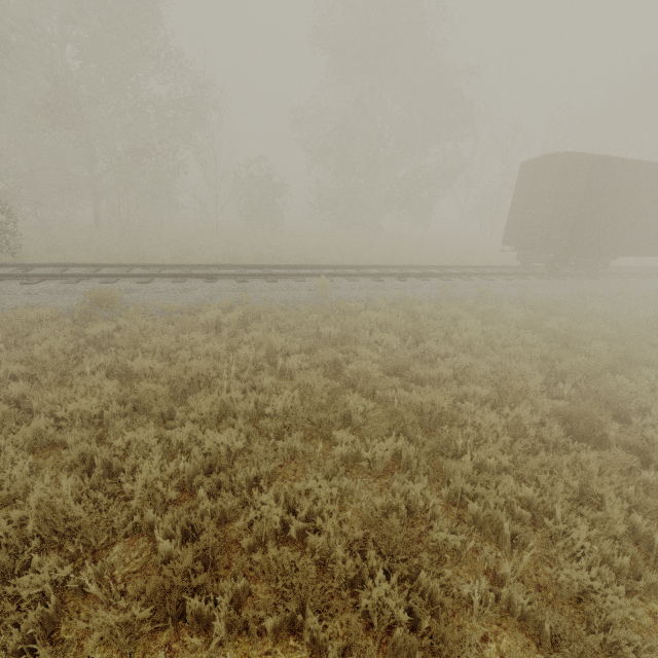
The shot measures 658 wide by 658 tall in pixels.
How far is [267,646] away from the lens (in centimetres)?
273

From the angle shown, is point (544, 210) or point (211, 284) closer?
point (211, 284)

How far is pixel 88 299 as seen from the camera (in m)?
9.00

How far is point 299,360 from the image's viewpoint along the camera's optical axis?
6.59 metres

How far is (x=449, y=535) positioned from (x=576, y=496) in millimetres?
1688

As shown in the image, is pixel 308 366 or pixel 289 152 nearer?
pixel 308 366

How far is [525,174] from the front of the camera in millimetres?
14859

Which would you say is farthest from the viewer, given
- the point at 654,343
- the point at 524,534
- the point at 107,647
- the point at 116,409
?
the point at 654,343

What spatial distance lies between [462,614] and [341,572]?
1215 millimetres

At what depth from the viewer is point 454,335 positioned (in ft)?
27.2

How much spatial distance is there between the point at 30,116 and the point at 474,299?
2442 centimetres

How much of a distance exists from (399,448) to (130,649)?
127 inches

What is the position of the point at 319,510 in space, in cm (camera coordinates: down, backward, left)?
(201, -364, 11)

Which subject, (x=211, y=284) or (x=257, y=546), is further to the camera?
(x=211, y=284)

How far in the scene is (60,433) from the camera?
475 cm

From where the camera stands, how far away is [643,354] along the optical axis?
308 inches

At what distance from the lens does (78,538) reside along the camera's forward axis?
3.22m

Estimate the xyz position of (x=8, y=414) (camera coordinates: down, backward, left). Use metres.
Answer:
(1.25, -4.77, 4.65)

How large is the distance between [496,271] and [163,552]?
1631cm

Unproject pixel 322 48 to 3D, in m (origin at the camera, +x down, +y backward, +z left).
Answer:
(-22.41, -26.31, 0.53)

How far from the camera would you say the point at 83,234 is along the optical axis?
64.4ft

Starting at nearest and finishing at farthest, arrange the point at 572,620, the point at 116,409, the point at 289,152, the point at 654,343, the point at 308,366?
the point at 572,620 < the point at 116,409 < the point at 308,366 < the point at 654,343 < the point at 289,152

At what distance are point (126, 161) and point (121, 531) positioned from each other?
2249 cm
